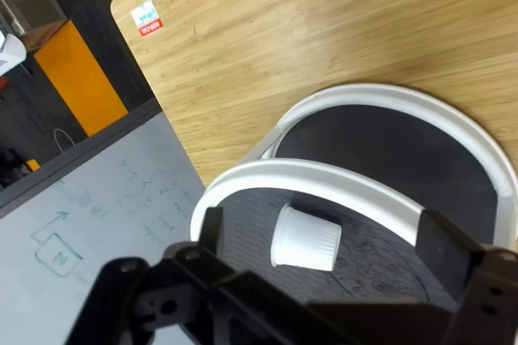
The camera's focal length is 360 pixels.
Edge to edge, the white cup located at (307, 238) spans 49 mm.
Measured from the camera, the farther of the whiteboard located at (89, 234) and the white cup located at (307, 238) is the whiteboard.
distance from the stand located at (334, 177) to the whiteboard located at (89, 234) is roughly 869 mm
